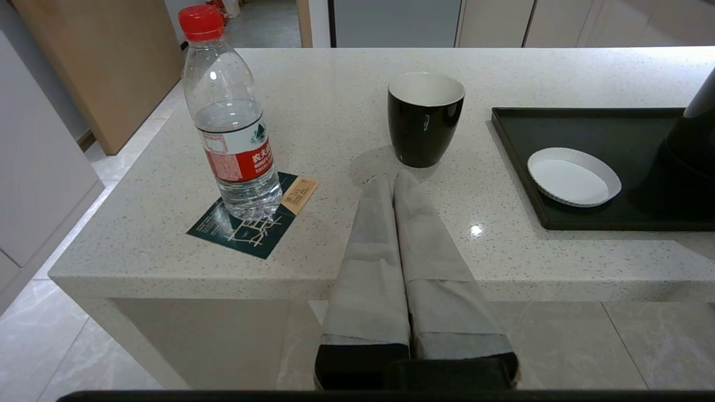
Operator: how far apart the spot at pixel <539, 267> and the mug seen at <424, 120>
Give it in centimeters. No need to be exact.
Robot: ~19cm
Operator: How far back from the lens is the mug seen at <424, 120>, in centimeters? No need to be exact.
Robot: ~41cm
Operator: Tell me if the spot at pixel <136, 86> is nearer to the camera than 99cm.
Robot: No
